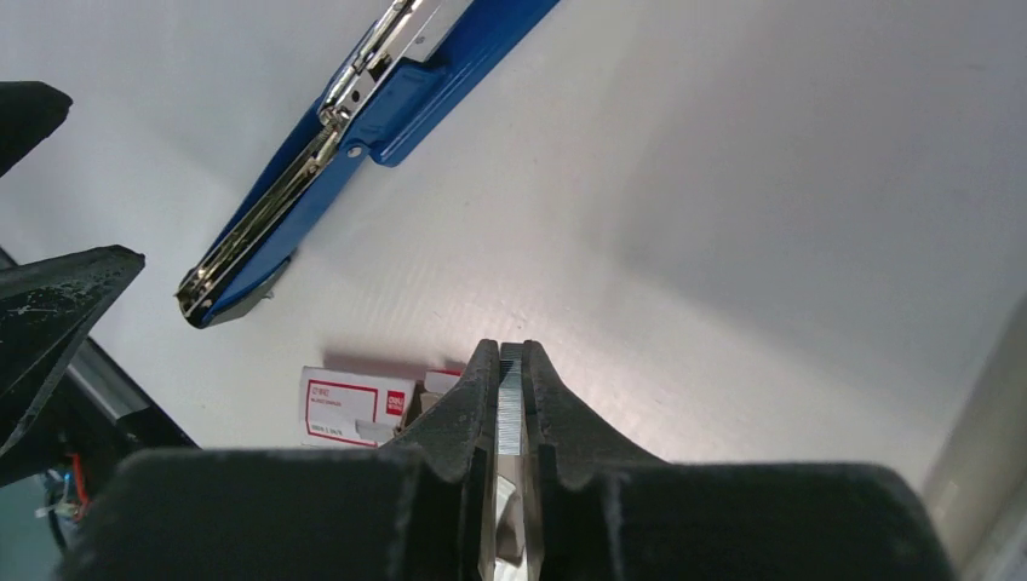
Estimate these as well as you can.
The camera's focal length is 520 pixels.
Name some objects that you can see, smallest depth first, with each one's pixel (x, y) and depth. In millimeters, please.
1. blue stapler: [420, 58]; 178 mm
2. small white cardboard box: [346, 409]; 232 mm

